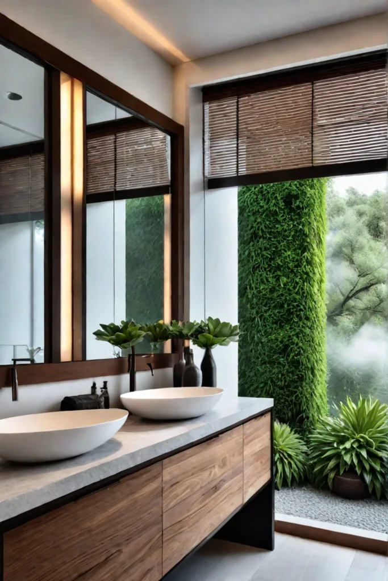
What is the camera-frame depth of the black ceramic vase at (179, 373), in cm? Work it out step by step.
Edges: (182, 356), (178, 387)
Real size across the view ~ 16.9 cm
Size in the image = sqrt((182 - 178)**2 + (387 - 356)**2) = 31 px
Focal length ~ 520 px
Depth = focal length * real size / size in the image = 520 * 16.9 / 31 = 283.5 cm
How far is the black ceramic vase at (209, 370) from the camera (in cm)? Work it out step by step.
Edges: (208, 348), (208, 387)
Real size across the view ~ 21.6 cm
Size in the image = 387 - 348 = 39 px
Depth = focal length * real size / size in the image = 520 * 21.6 / 39 = 288.0 cm
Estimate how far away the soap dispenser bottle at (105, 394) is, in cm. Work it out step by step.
Edges: (103, 381), (107, 409)
Real size across the view ~ 12.7 cm
Size in the image = sqrt((107 - 103)**2 + (409 - 381)**2) = 28 px
Depth = focal length * real size / size in the image = 520 * 12.7 / 28 = 235.9 cm
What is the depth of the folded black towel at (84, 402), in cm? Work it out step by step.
Edges: (60, 403), (101, 401)
Real size across the view ~ 17.2 cm
Size in the image = sqrt((101 - 60)**2 + (403 - 401)**2) = 41 px
Depth = focal length * real size / size in the image = 520 * 17.2 / 41 = 218.1 cm
